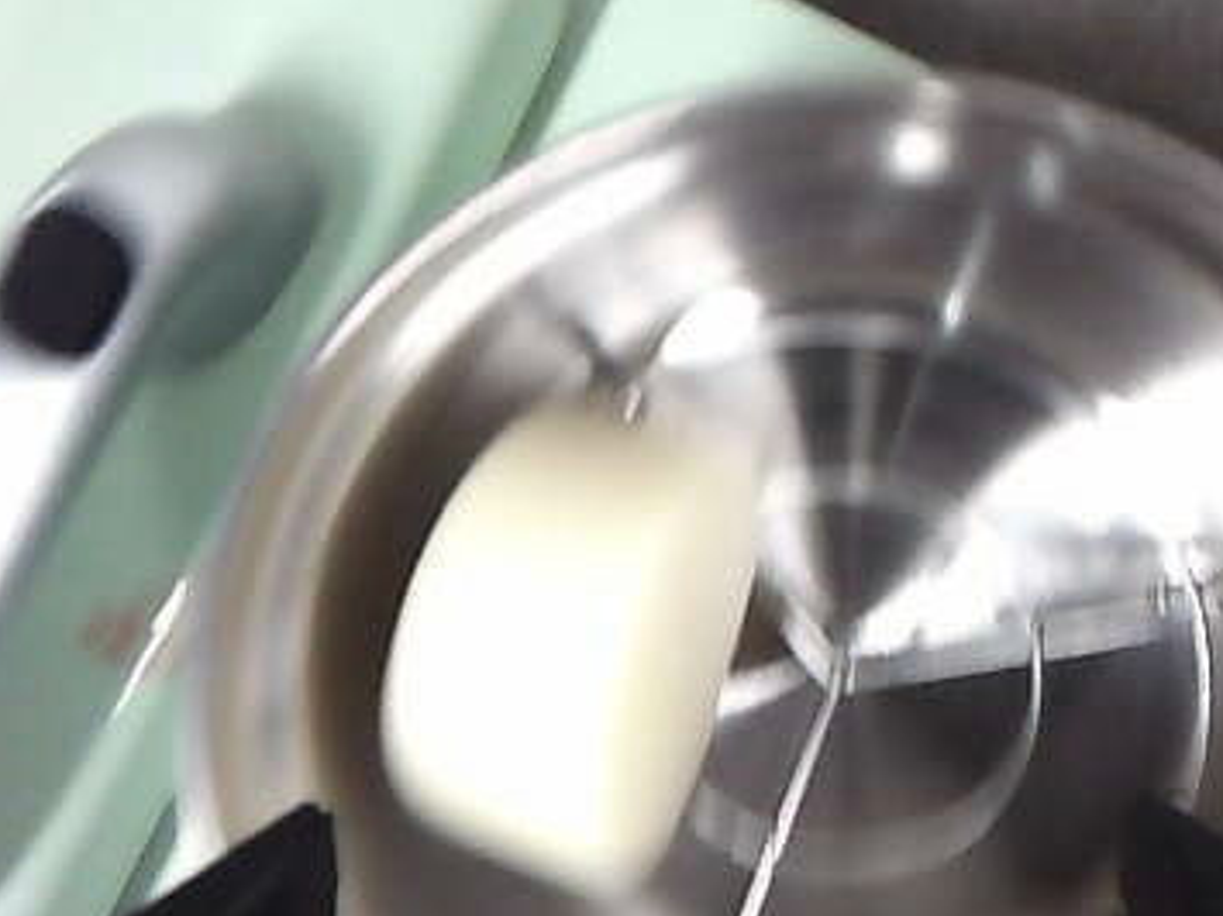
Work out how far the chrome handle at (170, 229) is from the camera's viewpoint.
Roughly 18.8 cm.
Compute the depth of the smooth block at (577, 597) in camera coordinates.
The depth is 18.4 cm.
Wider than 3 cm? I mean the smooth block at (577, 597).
Yes
